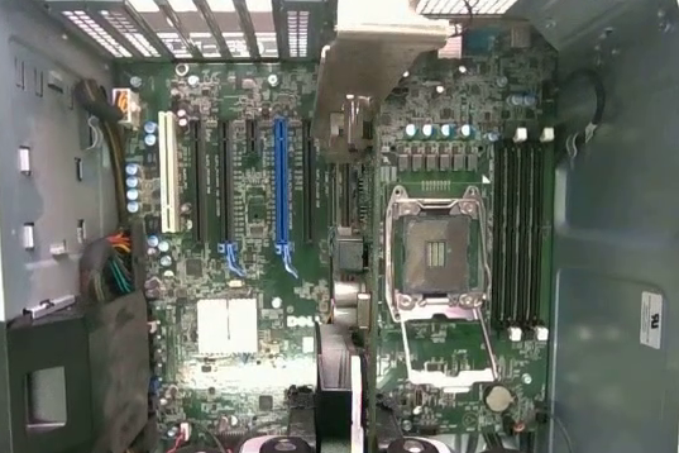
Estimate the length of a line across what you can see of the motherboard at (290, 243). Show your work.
Physical span ≈ 30.3 cm
Endpoints: (147, 251), (549, 229)
Apparent span = sqrt((549 - 147)^2 + (251 - 229)^2) = 403 px
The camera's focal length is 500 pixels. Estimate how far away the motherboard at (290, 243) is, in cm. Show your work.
Distance = focal length * physical span / apparent span = 500 * 30.3 / 403 = 37.6 cm
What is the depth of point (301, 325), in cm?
38.1
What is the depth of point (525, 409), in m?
0.392
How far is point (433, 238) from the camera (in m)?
0.377
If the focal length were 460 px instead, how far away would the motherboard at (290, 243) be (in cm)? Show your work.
Distance = focal length * physical span / apparent span = 460 * 30.3 / 403 = 34.6 cm
